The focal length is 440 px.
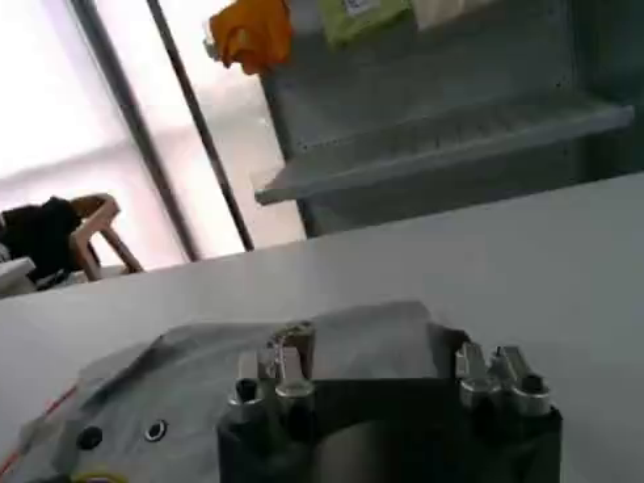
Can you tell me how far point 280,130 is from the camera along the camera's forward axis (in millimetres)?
1456

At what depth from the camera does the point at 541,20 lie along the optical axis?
3.782 ft

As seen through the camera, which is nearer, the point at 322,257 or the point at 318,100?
the point at 322,257

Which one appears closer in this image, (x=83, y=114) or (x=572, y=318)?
(x=572, y=318)

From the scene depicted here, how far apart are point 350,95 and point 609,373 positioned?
125.2 centimetres

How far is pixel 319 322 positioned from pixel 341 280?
12.9 cm

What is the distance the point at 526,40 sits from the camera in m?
1.180

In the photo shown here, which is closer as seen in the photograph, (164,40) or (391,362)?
(391,362)

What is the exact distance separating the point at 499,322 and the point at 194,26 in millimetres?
1651

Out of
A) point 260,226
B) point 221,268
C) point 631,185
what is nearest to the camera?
point 631,185

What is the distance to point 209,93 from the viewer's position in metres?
1.700

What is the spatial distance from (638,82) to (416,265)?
2.713 ft

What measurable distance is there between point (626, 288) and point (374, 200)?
118.5 centimetres

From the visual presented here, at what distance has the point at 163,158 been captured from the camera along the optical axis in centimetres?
189.1

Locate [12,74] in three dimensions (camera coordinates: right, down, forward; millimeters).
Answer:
(-1272, -689, 1927)

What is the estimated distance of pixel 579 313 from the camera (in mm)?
278

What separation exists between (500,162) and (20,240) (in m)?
1.801

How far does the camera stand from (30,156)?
2.085m

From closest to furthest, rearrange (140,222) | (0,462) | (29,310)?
1. (0,462)
2. (29,310)
3. (140,222)

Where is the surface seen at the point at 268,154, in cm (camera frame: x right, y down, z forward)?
(-20.4, -33.6, 171.8)

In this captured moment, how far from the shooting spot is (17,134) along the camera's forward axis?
204.9cm

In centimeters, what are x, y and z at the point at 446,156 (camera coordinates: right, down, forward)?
(29.1, -19.7, 99.4)

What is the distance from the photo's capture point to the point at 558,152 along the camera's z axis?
4.079ft
